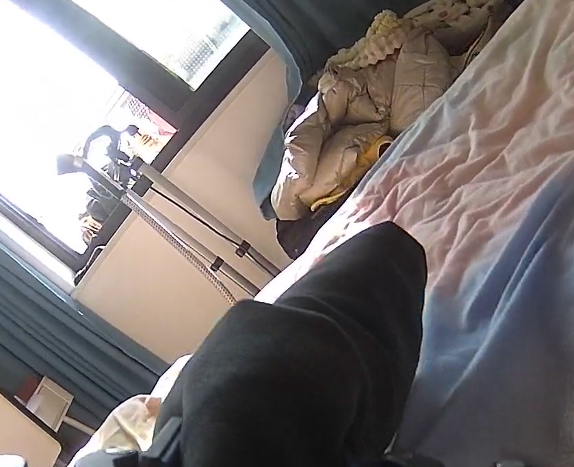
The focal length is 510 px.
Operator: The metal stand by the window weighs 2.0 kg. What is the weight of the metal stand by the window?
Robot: The metal stand weighs 2.0 kg.
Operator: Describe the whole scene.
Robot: The view is tilted, with a large dark rounded shape in the foreground next to a wide stretch of wrinkled pink and blue fabric. Behind it are a crumpled beige puffy jacket, metal poles and a pale wall. Bright windows and blue-grey curtains are at the upper and left sides.
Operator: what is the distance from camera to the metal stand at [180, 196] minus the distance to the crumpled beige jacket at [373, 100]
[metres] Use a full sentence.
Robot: The depth of the metal stand at [180, 196] minus the depth of the crumpled beige jacket at [373, 100] comes out to 0.20 meters.
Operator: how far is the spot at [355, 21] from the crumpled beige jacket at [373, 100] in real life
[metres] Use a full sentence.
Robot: The 3D distance between the crumpled beige jacket at [373, 100] and the spot at [355, 21] comes to 0.51 meters.
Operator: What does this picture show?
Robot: It shows a tilted view of a room with wrinkled pink and blue fabric, a dark rounded object up close, a puffy beige jacket and metal poles by a bright window.
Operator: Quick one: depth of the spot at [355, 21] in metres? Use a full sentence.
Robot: The spot at [355, 21] has a depth from the camera of 1.61 meters.
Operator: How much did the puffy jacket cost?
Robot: Can't tell from the photo.
